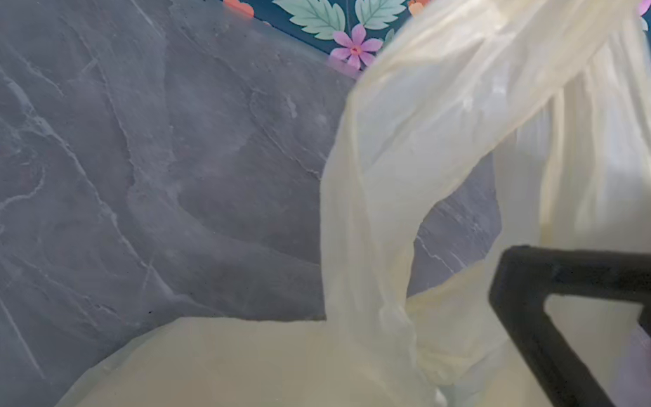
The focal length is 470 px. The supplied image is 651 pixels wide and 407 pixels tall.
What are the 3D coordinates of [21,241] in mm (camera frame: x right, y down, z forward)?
(-182, 20, 350)

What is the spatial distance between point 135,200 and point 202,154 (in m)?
0.06

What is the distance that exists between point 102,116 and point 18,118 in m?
0.05

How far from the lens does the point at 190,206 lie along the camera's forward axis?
15.75 inches

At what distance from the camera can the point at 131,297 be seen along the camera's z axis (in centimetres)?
35.6

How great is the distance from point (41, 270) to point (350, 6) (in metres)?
0.36

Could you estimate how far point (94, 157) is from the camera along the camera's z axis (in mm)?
392

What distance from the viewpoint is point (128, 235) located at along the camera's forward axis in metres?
0.37

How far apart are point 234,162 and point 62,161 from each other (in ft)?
0.38

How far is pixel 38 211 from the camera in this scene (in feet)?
1.18

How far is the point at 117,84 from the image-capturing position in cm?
42.7

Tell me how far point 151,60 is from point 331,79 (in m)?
0.17

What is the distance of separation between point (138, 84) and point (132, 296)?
0.17 metres

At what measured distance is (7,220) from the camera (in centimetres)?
35.3

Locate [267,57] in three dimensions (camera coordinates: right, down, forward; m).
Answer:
(-0.054, -0.141, 0.503)

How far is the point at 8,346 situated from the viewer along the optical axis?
32.3 cm

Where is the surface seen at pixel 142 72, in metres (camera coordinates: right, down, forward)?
(-0.147, -0.105, 0.440)

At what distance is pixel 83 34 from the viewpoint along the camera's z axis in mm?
437
